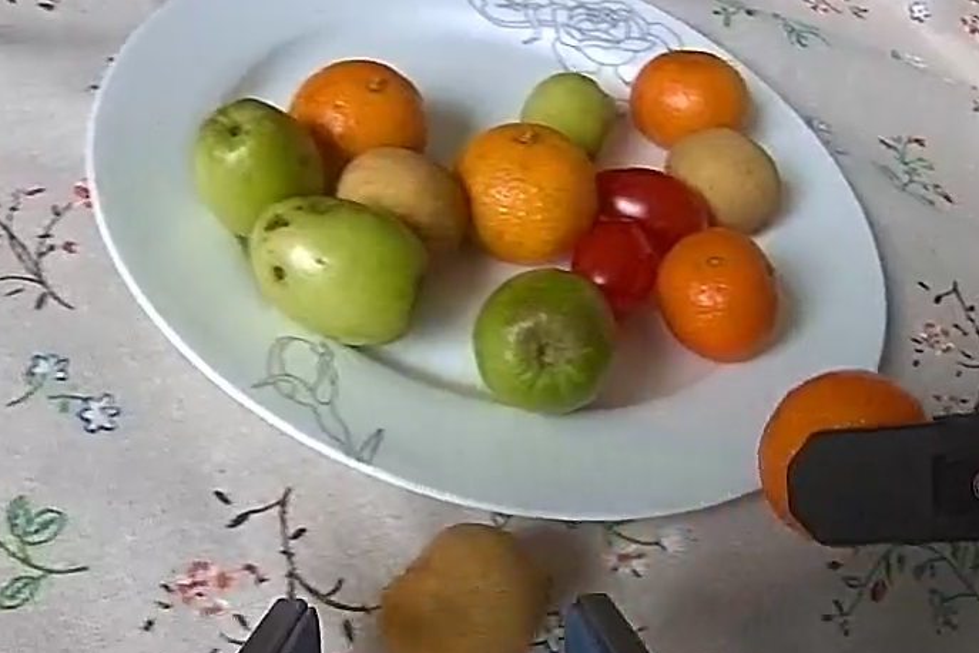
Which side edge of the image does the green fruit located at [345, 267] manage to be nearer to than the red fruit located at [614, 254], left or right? left
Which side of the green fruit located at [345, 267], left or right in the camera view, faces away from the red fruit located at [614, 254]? left
